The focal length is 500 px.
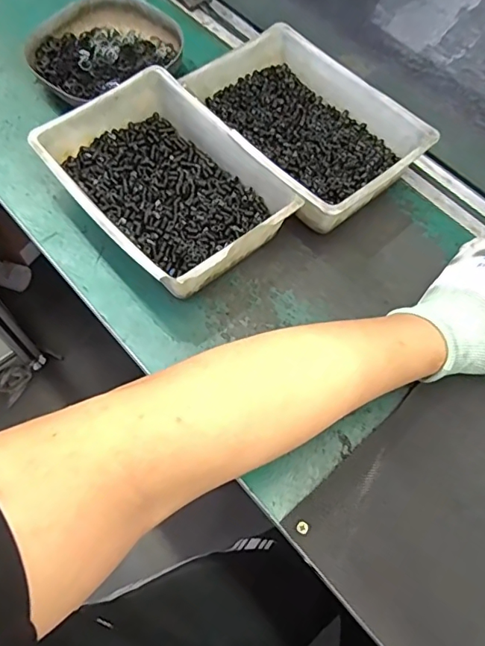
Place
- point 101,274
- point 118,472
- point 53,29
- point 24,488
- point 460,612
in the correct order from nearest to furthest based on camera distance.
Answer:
1. point 24,488
2. point 118,472
3. point 460,612
4. point 101,274
5. point 53,29

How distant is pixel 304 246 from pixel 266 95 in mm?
167

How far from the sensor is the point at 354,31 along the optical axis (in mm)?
570

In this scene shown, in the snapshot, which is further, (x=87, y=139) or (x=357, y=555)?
(x=87, y=139)

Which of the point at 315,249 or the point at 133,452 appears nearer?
the point at 133,452

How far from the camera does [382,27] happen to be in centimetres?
57.4

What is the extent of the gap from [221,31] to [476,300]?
0.417 metres

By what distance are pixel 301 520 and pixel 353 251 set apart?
0.749 ft

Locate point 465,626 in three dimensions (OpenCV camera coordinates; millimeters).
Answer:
(143, 194, 317)

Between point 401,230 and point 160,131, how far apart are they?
0.808 ft

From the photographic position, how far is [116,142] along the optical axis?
0.460m

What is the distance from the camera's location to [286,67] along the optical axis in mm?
508

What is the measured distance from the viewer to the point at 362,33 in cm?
56.8

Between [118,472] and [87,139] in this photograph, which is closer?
[118,472]

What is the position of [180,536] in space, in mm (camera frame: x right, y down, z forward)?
(-126, 434, 1008)

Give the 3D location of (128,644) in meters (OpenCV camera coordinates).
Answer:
(-0.101, 0.286, 0.442)

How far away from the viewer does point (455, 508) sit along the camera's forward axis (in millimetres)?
347

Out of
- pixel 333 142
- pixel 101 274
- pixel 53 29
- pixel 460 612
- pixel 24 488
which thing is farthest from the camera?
pixel 53 29

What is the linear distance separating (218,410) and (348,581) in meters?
0.170

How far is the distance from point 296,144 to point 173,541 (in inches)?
32.76

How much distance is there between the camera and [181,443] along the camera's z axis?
23.6cm

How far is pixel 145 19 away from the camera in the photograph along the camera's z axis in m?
0.542

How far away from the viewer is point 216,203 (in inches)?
17.12
